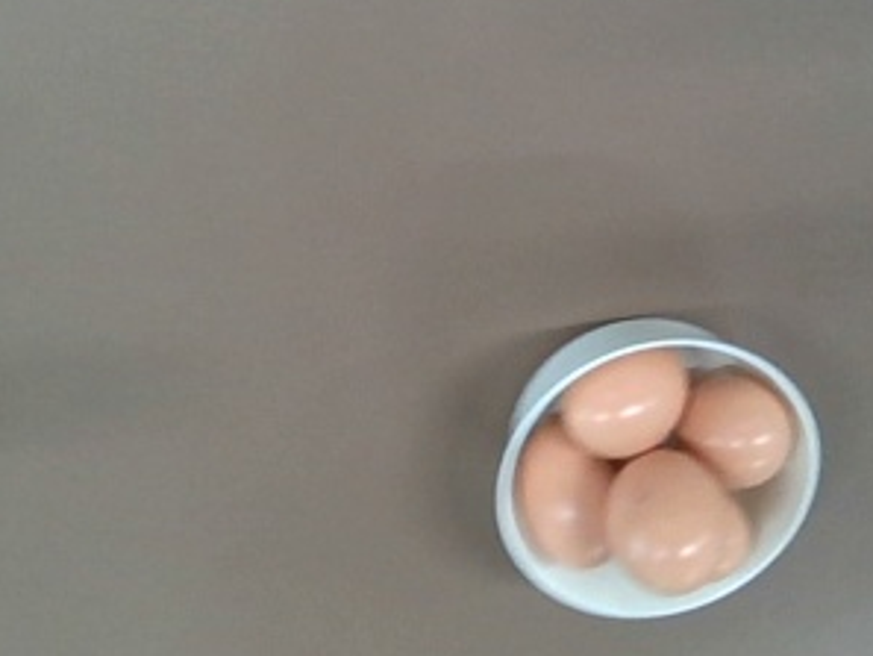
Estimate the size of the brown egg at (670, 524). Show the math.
Real size ≈ 4.4 cm
Opposite edges: (624, 567), (716, 484)
Size in pixels = sqrt((716 - 624)^2 + (567 - 484)^2) = 124 px
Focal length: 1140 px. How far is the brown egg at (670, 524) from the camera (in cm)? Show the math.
Distance from the camera = focal length * real size / size in pixels = 1140 * 4.4 / 124 = 40.5 cm
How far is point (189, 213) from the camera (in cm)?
39.5
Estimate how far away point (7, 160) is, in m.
0.38
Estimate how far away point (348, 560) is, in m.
0.46
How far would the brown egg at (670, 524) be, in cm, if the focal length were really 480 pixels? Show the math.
Distance from the camera = focal length * real size / size in pixels = 480 * 4.4 / 124 = 17.0 cm
